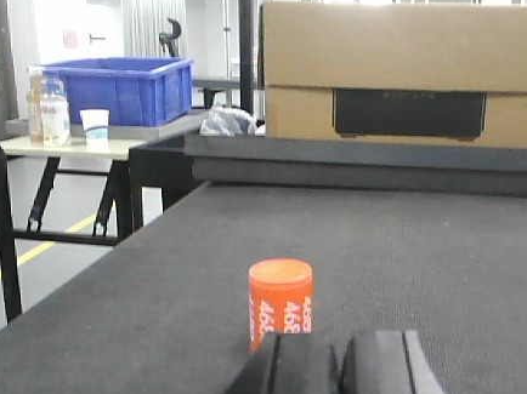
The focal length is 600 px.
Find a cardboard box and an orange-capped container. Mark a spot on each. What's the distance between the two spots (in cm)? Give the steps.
Cardboard box: at (414, 74), depth ≈ 94.3 cm
Orange-capped container: at (279, 281), depth ≈ 41.6 cm
Gap in the image plane ≈ 30.4 cm
Depth gap = 94.3 - 41.6 = 52.7 cm
Total distance = sqrt(gap in the image plane^2 + depth gap^2) = sqrt(30.4^2 + 52.7^2) = 60.8 cm
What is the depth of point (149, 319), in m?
0.534
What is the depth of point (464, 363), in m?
0.468
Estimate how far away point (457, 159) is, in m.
0.947
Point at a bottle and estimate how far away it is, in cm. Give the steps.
Pixel: (56, 124)
Edge pixels: (52, 78), (57, 145)
Size in the image = sqrt((57 - 52)^2 + (145 - 78)^2) = 67 px
Real size ≈ 16.2 cm
Distance from the camera = focal length * real size / size in the image = 600 * 16.2 / 67 = 145.1 cm
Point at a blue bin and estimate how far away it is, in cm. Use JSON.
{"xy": [142, 90], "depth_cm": 159.9}
